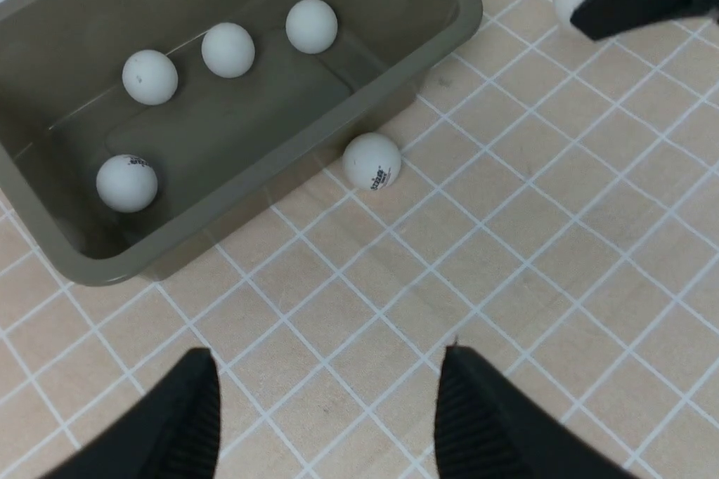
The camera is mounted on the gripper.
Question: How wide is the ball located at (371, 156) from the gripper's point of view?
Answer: Approximately 39 mm

